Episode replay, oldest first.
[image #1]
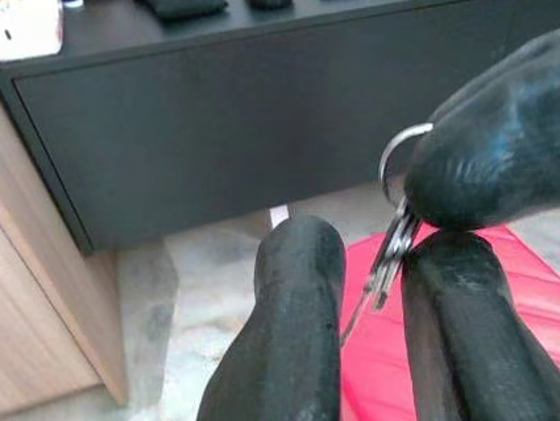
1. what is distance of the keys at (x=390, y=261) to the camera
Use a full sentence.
From where the picture was taken, the keys at (x=390, y=261) are about 0.106 meters away.
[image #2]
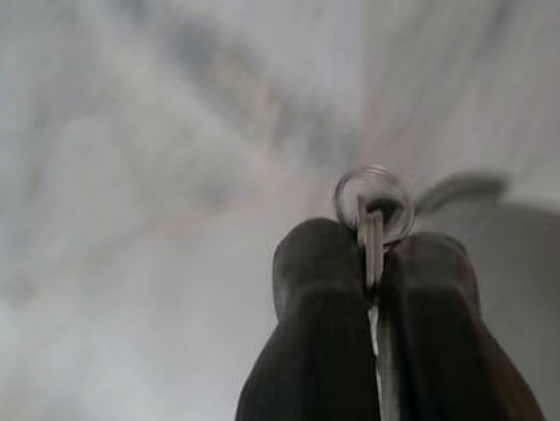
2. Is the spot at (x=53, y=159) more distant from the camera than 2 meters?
nope
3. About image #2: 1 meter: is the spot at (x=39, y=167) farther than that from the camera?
nope
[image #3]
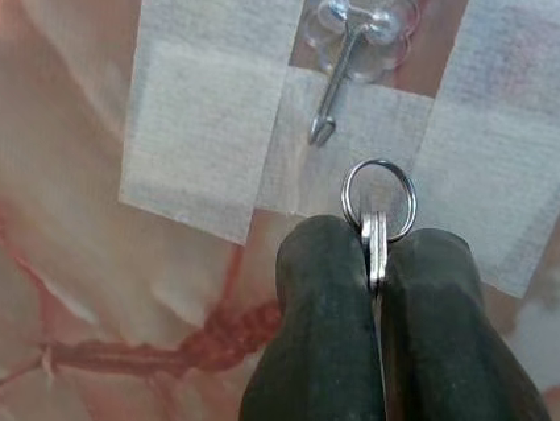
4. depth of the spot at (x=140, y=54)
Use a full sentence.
The image puts the spot at (x=140, y=54) at a depth of 0.117 meters.
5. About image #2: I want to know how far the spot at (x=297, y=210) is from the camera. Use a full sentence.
The spot at (x=297, y=210) is at a depth of 0.634 meters.
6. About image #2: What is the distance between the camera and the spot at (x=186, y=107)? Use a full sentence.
The camera is separated from the spot at (x=186, y=107) by 0.653 meters.
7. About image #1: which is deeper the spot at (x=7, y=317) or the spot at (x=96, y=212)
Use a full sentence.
When the spot at (x=7, y=317) and the spot at (x=96, y=212) are compared by camera distance, the farther is the spot at (x=96, y=212).
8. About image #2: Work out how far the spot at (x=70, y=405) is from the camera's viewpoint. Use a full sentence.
The spot at (x=70, y=405) is at a depth of 0.653 meters.
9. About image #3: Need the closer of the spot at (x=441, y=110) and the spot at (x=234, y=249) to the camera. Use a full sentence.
Between the spot at (x=441, y=110) and the spot at (x=234, y=249), the one more in the foreground is the spot at (x=441, y=110).
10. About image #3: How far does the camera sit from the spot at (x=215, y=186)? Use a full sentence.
Judging by eye, the spot at (x=215, y=186) is 0.125 meters from the camera.
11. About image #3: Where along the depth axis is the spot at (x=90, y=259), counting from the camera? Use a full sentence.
Seen from the camera, the spot at (x=90, y=259) lies at a depth of 0.142 meters.
